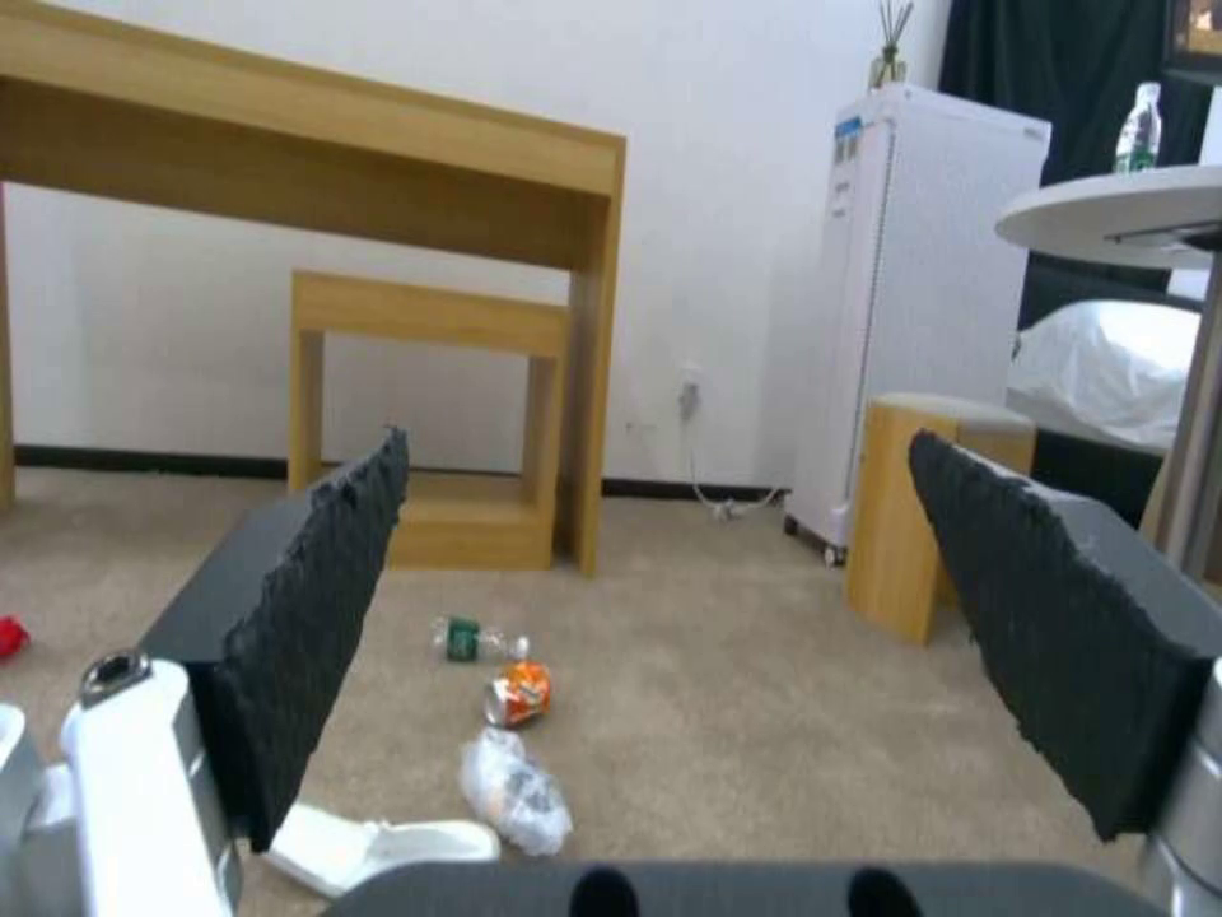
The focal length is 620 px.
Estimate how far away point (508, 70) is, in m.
1.923
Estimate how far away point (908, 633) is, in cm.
142.5
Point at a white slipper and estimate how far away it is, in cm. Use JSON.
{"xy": [329, 851], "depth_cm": 65.8}
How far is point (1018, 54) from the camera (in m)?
2.403
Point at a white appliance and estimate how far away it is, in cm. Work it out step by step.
Pixel: (918, 291)
Endpoints: (814, 313), (1011, 347)
Apparent size = √((1011 - 814)² + (347 - 313)²) = 200 px
True size ≈ 58.3 cm
Distance from the camera = focal length × true size / apparent size = 620 × 58.3 / 200 = 180.7 cm
